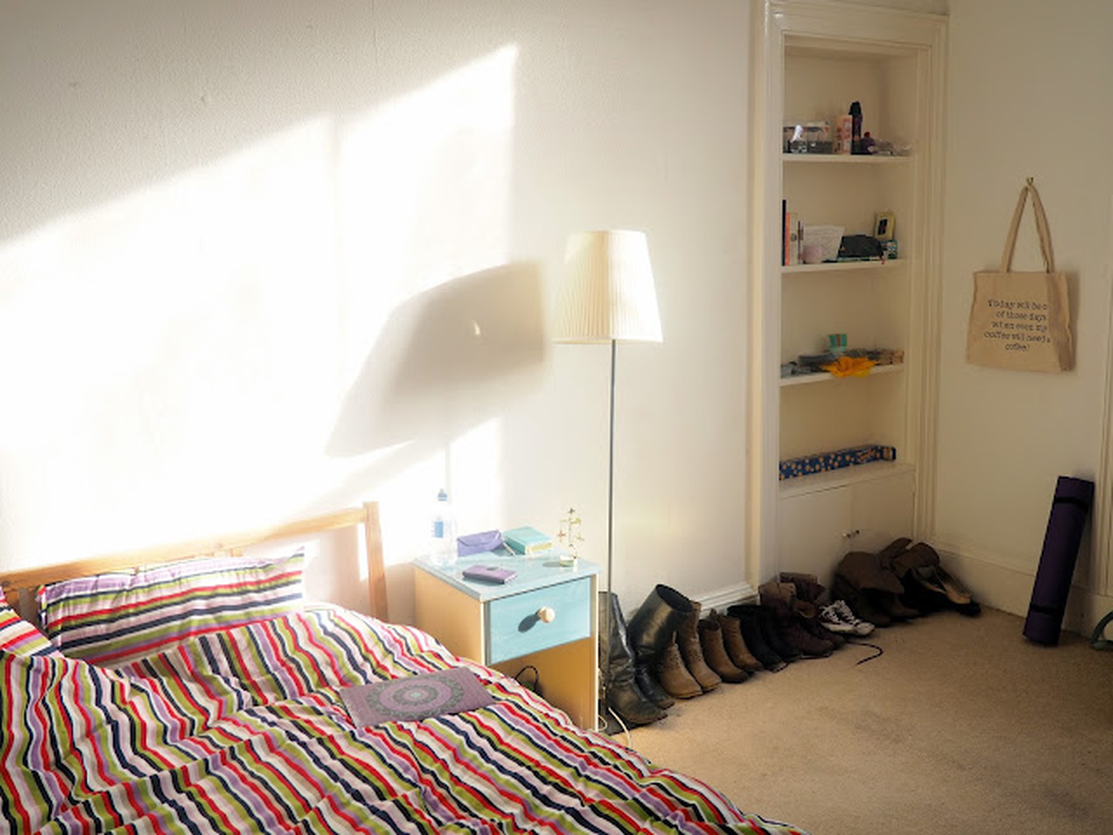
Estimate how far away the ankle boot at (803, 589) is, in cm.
414.8
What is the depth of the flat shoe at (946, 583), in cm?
439.5
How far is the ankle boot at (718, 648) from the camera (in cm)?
376.4
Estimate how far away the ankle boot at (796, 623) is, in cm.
397.9
